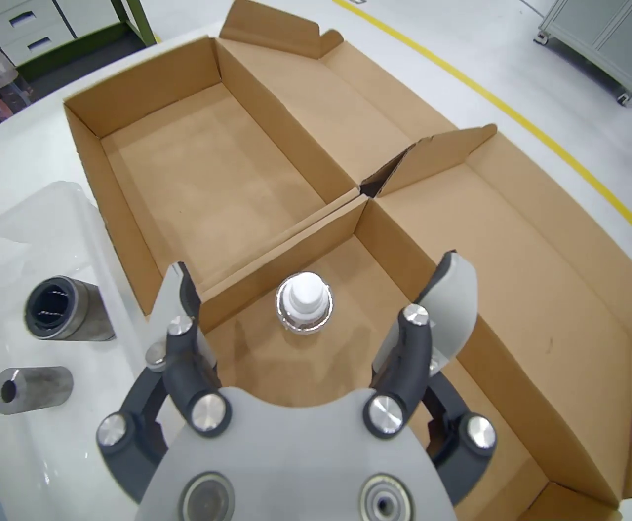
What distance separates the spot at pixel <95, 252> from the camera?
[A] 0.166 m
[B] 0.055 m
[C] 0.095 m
A
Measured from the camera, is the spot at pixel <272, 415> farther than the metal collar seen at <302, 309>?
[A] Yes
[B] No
B
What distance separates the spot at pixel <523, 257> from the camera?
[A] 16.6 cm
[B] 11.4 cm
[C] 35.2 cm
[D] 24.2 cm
D
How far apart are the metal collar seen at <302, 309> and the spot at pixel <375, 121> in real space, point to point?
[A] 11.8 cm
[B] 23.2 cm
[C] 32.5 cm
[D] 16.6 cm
C
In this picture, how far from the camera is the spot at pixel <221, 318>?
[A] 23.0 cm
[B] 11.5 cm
A
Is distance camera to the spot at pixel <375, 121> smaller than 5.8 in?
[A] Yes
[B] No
B
